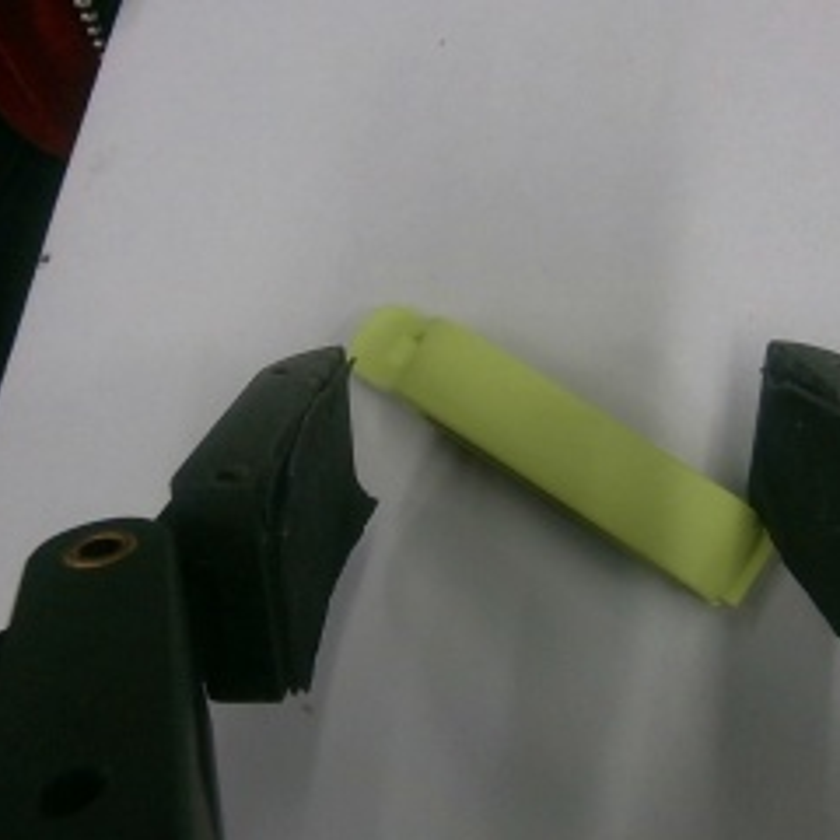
- Determine the physical width of the lime-green flat stick. Reply in plain English.
- Something like 0.013m.
- Guess the length of the lime-green flat stick. Reply in plain English.
- I'd guess 0.067m.
